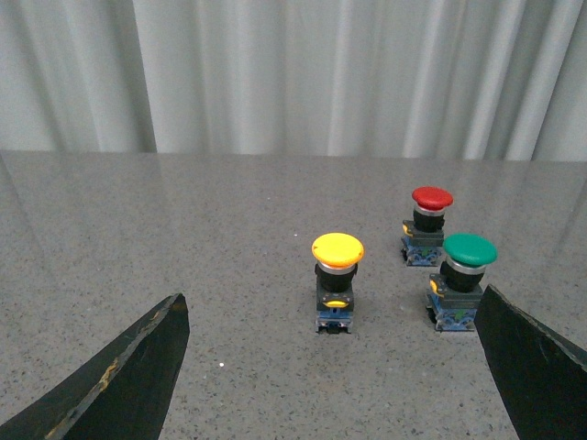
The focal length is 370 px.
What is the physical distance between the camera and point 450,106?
25.58 inches

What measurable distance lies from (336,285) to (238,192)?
0.979 ft

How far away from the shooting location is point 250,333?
294 millimetres

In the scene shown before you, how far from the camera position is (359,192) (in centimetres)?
53.5

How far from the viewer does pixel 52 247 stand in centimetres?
40.0

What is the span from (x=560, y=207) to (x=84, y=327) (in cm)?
58.8

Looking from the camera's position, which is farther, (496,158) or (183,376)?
(496,158)

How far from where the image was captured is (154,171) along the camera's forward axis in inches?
23.69

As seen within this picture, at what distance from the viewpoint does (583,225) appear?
0.46 meters

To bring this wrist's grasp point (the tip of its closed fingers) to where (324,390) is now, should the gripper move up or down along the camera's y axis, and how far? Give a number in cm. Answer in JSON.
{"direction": "down", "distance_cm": 9.4}

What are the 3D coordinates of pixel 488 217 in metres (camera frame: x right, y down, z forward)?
(0.253, -0.010, 0.472)

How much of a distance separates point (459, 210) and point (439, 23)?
0.30 m

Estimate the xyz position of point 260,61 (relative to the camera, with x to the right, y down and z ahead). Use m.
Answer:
(-0.053, -0.269, 0.600)

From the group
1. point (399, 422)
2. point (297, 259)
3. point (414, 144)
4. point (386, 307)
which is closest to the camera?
point (399, 422)

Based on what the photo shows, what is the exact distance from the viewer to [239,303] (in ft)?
1.06

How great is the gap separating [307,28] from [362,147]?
221 mm

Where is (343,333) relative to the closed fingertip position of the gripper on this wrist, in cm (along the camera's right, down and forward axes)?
(3.0, 6.9, 19.4)

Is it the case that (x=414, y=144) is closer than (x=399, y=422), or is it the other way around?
(x=399, y=422)

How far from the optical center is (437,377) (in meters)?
0.26

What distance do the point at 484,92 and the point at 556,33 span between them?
122mm

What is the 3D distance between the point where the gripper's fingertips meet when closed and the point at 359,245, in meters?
0.18

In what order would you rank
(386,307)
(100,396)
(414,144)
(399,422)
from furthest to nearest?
(414,144) > (386,307) > (399,422) > (100,396)

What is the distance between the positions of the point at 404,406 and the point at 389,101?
0.54m

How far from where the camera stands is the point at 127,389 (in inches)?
2.75

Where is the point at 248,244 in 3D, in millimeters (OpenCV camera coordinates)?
(-51, 21, 410)

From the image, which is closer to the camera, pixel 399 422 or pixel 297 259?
pixel 399 422

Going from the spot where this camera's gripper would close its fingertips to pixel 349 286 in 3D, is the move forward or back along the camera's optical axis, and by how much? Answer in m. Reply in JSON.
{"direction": "forward", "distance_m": 0.182}
